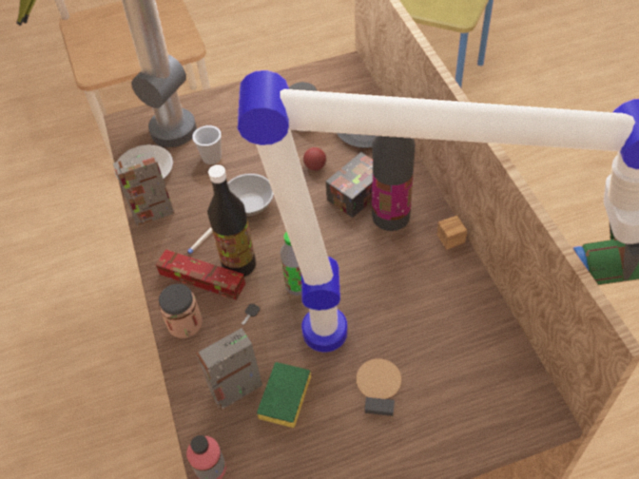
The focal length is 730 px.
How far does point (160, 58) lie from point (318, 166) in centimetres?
43.7

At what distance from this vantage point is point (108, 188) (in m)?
2.732

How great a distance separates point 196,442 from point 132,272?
1.330m

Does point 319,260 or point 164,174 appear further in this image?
point 164,174

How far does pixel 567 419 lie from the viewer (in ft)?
4.470

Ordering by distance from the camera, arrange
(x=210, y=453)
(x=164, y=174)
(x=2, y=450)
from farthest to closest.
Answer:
1. (x=2, y=450)
2. (x=164, y=174)
3. (x=210, y=453)

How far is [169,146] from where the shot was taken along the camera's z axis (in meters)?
1.851

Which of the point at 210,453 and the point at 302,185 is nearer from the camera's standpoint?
the point at 302,185

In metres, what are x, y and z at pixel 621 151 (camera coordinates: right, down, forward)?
(0.434, -0.127, 1.045)

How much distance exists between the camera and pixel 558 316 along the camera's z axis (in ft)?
4.281

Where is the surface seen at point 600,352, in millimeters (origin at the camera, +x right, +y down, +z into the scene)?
(461, 185, 1194)

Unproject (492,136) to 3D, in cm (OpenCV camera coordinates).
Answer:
(24.2, -14.5, 102.2)

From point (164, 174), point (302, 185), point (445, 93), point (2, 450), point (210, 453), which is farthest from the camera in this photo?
point (2, 450)

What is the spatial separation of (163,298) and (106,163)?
1504 millimetres

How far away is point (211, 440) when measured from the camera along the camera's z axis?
128.2 centimetres

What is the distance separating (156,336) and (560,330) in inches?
31.49

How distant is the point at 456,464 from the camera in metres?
1.323

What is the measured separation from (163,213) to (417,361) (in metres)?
0.684

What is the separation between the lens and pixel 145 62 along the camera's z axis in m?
1.670

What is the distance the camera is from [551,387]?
140.4cm

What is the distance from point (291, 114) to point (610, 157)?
6.700 ft

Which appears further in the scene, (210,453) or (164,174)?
(164,174)

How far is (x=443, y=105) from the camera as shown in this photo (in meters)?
1.014
